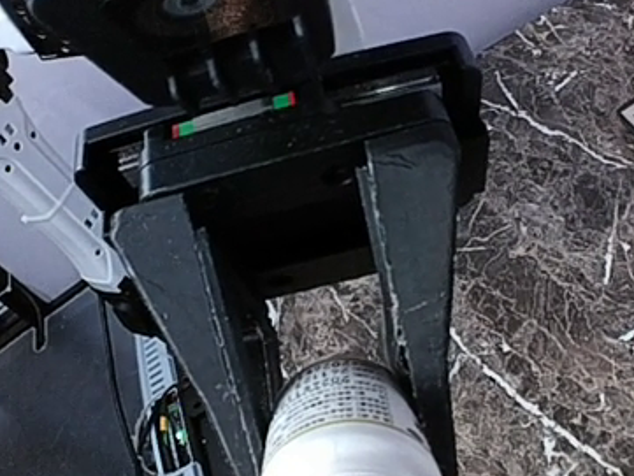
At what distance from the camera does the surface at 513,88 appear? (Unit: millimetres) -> Around 655 mm.
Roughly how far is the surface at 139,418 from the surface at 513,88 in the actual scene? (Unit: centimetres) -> Roughly 55.7 cm.
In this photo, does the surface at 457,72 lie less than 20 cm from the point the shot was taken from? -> yes
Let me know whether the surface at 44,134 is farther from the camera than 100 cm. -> no
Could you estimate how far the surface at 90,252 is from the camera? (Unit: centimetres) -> The depth is 48.5 cm.
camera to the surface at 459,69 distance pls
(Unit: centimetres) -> Maybe 13.3 cm.
